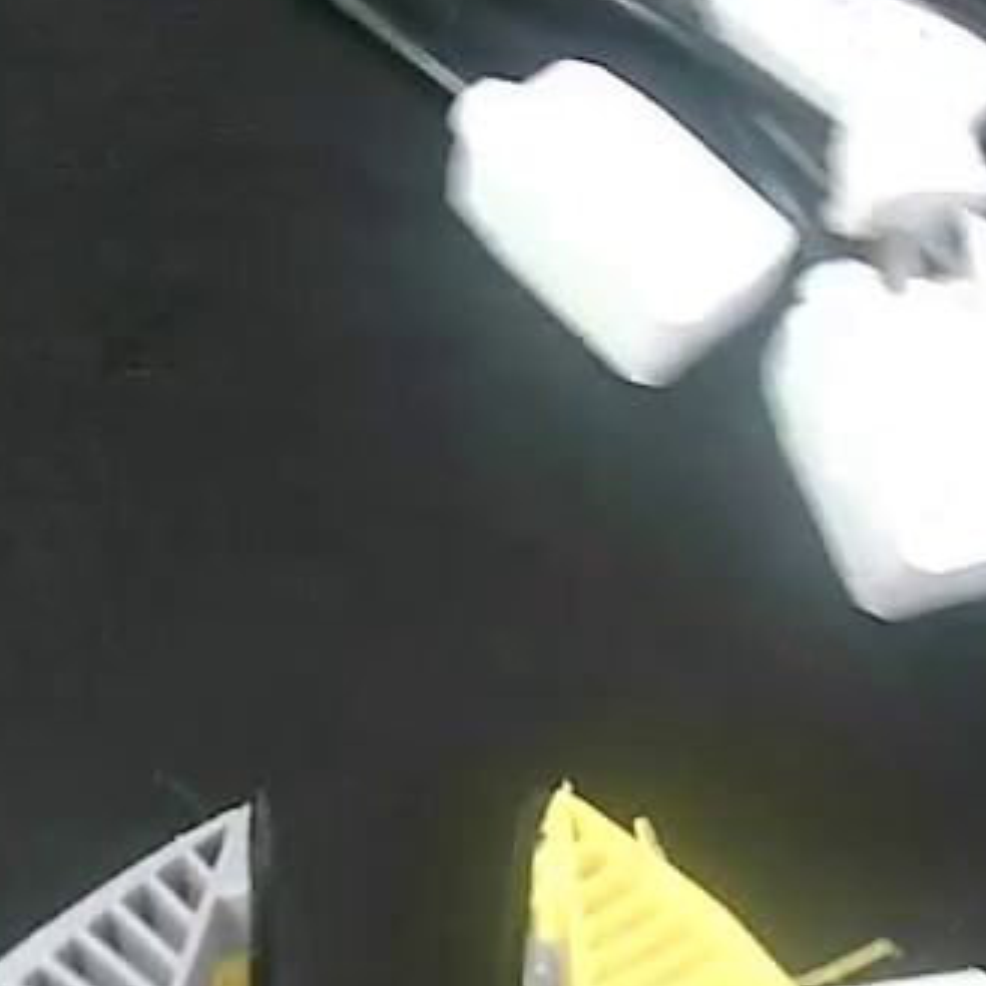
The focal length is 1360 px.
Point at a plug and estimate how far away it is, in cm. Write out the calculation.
Location: (602, 205)
Edges: (485, 83), (730, 327)
Apparent span = sqrt((730 - 485)^2 + (327 - 83)^2) = 346 px
Physical span ≈ 5.9 cm
Depth = focal length * physical span / apparent span = 1360 * 5.9 / 346 = 23.2 cm
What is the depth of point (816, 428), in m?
0.22
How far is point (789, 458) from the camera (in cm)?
22.4
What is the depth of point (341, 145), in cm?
23.6
